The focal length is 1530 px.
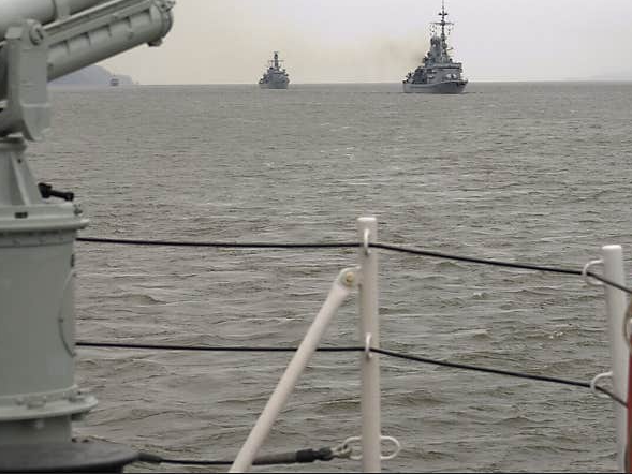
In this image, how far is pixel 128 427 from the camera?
53.8 feet

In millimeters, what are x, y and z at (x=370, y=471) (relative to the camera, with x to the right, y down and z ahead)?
(174, 749, 4918)

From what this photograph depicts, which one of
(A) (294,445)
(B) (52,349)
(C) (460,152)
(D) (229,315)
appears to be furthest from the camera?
(C) (460,152)

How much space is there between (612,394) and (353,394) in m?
13.1

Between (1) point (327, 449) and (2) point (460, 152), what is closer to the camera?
(1) point (327, 449)

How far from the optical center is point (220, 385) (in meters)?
18.0

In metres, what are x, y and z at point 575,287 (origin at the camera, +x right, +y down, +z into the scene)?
(4.41, 0.86, 26.15)

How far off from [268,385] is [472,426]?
2.47m

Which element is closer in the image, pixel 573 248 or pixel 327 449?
pixel 327 449

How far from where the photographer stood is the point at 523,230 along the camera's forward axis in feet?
129

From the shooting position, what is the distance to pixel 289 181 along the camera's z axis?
183ft

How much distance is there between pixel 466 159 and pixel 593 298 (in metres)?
47.0

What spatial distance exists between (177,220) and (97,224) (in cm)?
231

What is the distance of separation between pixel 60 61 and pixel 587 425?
1284 centimetres

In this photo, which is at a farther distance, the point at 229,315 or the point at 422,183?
the point at 422,183

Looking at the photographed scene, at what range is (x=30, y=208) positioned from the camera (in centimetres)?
450

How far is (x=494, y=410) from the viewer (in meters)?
17.5

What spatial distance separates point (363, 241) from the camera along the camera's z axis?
469 cm

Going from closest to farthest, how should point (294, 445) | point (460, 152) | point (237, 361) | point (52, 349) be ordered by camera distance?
point (52, 349) → point (294, 445) → point (237, 361) → point (460, 152)

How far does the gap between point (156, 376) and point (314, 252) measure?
1331 cm

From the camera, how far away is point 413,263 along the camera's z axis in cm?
3087

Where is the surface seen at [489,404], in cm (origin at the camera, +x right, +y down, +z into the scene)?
(200, 193, 1774)

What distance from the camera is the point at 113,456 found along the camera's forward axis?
406cm
